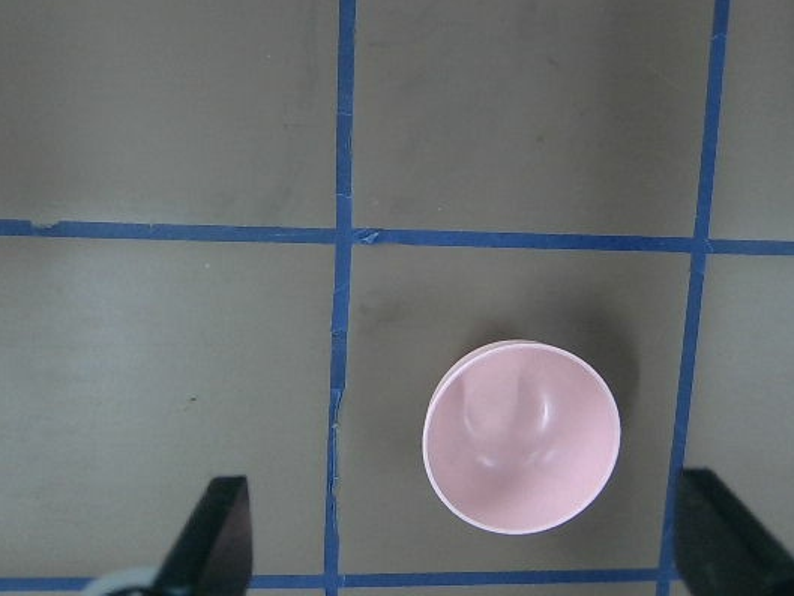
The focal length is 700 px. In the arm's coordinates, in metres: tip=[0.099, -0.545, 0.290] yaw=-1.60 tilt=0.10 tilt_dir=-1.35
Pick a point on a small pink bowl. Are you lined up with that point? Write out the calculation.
Small pink bowl: pixel (520, 434)
Where the gripper would land: (386, 292)
Error right in the picture ≈ 0.087 m
Error up in the picture ≈ -0.100 m
Picture right, in the arm's axes = (cos(yaw), sin(yaw)) = (cos(-1.60), sin(-1.60)) = (-0.029, -1.000)
Picture up, in the arm's axes = (-sin(yaw), cos(yaw)) = (1.000, -0.029)
Move = error right × picture right + error up × picture up = 0.087 × (-0.029, -1.000) + (-0.100) × (1.000, -0.029) = (-0.103, -0.084) m
Goal = tip + move = (0.099, -0.545) + (-0.103, -0.084) = (-0.004, -0.629) m
Length of the move = √((-0.103)² + (-0.084)²) = 0.133 m
Lined up (within 0.02 m)? 0.133 ≥ 0.02, so no
